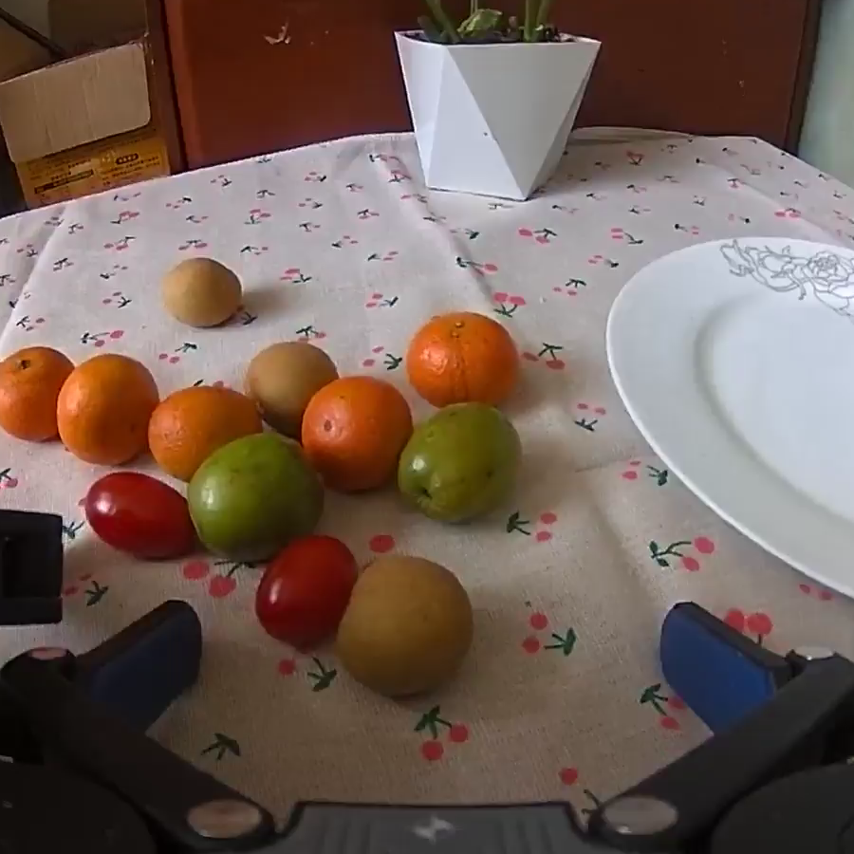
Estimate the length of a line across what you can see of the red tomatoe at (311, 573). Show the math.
Real size ≈ 2.5 cm
Endpoints: (283, 640), (327, 536)
Size in the image = sqrt((327 - 283)^2 + (640 - 536)^2) = 113 px
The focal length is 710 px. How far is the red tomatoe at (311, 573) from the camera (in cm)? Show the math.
Depth = focal length * real size / size in the image = 710 * 2.5 / 113 = 15.7 cm
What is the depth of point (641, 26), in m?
0.379
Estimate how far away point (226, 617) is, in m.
0.155
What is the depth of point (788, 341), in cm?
23.2
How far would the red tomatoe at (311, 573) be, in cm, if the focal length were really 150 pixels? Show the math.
Depth = focal length * real size / size in the image = 150 * 2.5 / 113 = 3.3 cm
